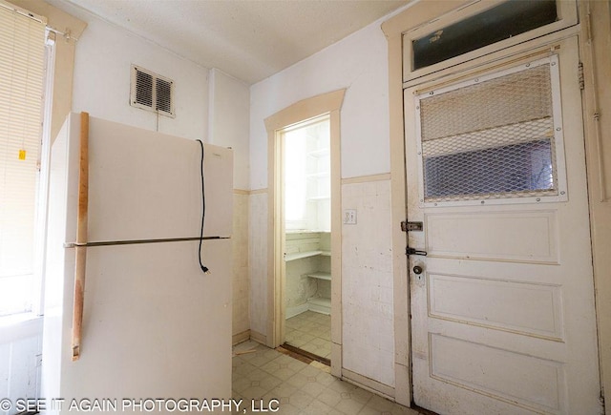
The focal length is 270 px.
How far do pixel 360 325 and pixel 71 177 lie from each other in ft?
6.41

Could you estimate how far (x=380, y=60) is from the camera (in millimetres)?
2008

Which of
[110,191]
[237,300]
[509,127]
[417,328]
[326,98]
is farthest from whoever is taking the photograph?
[237,300]

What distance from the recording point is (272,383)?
2035 mm

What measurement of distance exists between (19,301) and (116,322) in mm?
1087

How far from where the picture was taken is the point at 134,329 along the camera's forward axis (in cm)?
121

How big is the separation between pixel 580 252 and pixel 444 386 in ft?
3.55

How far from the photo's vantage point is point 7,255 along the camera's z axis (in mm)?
1603

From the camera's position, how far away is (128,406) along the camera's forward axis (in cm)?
117

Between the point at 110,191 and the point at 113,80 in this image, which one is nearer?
the point at 110,191

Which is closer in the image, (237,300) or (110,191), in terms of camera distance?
(110,191)

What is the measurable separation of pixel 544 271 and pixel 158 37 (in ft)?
10.4

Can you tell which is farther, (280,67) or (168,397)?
(280,67)

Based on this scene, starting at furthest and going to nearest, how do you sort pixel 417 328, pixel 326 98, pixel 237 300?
pixel 237 300 → pixel 326 98 → pixel 417 328

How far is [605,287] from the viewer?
48.7 inches

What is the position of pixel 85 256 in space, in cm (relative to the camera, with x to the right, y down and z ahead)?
(-91, 20, 109)

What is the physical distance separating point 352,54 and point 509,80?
1147 millimetres

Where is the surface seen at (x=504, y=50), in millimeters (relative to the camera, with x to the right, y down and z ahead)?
(1130, -895, 1506)

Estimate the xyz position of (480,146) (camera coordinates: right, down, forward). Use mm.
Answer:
(1045, -365, 1582)

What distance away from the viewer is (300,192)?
4.05 metres

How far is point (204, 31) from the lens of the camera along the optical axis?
2.16m

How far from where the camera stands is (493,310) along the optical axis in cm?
152

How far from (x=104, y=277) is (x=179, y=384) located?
26.0 inches
